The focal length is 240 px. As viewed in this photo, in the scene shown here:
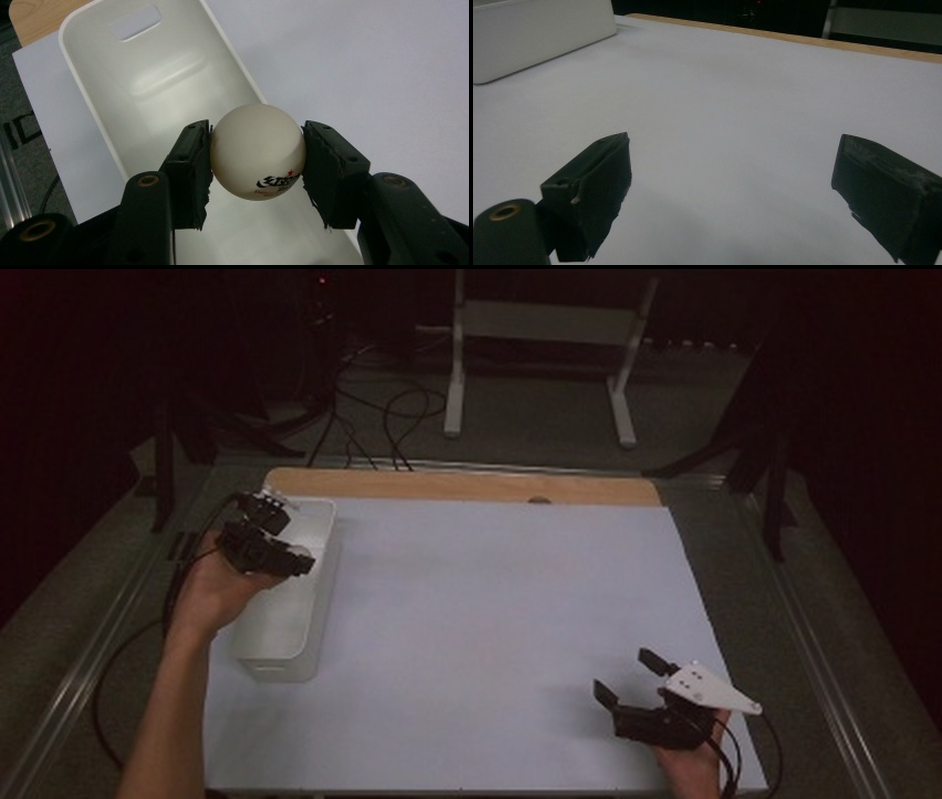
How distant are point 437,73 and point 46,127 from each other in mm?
403

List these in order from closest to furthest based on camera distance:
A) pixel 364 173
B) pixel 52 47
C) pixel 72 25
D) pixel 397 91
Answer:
pixel 364 173, pixel 72 25, pixel 397 91, pixel 52 47

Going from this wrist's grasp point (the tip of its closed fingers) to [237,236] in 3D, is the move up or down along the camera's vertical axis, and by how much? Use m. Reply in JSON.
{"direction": "down", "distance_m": 0.086}

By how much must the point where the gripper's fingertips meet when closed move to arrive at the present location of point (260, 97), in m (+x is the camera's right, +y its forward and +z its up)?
(0.006, 0.031, 0.029)

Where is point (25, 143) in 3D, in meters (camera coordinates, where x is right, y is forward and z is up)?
(-0.942, 1.075, -0.046)

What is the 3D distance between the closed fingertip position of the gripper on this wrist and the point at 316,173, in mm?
33

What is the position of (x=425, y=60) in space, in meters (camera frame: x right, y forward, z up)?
(0.193, 0.241, 0.073)

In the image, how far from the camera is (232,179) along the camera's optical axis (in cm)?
9.2

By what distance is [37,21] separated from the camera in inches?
11.72

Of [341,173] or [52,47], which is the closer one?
[341,173]

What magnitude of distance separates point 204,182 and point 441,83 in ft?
0.884

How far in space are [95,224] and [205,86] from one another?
7.59 inches

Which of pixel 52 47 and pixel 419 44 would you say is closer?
pixel 419 44

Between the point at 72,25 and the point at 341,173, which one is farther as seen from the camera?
the point at 72,25

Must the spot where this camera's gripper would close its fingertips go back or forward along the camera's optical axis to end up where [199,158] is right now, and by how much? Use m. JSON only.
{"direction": "back", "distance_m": 0.031}

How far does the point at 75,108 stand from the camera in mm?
250

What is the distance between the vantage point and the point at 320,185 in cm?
8.6

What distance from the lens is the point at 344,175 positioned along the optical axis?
72 millimetres

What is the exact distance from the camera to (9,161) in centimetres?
106.3

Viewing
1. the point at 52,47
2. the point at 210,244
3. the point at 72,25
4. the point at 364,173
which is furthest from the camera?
the point at 52,47

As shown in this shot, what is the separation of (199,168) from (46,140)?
24.6 cm

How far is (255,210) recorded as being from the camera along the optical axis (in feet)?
0.718

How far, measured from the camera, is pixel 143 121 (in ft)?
0.783

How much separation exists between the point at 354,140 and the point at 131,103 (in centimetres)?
21.8

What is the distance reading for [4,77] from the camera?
1.134 meters

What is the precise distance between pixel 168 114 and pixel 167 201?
188mm

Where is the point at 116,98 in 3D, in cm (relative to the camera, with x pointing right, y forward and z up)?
(-10.4, 21.0, 3.0)
